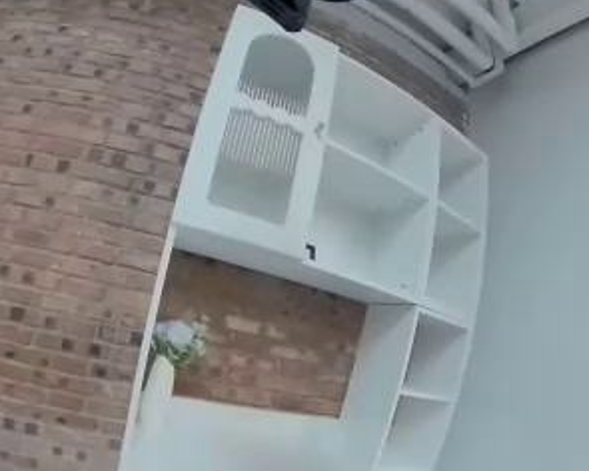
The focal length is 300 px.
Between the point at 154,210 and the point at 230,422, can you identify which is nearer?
the point at 230,422

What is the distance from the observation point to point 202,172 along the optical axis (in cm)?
61.4

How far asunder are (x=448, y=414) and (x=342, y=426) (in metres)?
0.360

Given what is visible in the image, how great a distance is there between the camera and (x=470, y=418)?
109.2cm

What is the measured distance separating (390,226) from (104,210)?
0.912 metres

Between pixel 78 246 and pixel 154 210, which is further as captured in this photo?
pixel 154 210

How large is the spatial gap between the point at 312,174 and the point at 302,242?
16.7 cm

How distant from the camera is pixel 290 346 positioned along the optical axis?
96.6cm

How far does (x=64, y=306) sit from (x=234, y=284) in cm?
52.0

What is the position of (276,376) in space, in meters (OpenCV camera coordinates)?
(-0.047, 0.461, 0.924)

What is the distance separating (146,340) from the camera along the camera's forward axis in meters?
0.513

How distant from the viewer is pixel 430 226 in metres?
0.918

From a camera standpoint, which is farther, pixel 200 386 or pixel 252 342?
pixel 252 342

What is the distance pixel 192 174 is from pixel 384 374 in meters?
0.755

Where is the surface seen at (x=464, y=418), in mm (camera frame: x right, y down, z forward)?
(781, 727, 1112)

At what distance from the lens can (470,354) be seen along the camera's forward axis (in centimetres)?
124.2

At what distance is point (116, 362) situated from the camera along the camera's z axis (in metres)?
0.709

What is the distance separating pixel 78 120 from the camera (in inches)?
31.73

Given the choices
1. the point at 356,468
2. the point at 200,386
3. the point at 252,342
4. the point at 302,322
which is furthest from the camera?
the point at 302,322

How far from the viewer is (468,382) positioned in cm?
118.3

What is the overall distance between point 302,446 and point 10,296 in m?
0.987

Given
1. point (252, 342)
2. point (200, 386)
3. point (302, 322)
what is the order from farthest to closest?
point (302, 322) > point (252, 342) > point (200, 386)

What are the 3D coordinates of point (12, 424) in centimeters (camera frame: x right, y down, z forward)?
(-81.5, 51.0, 51.1)
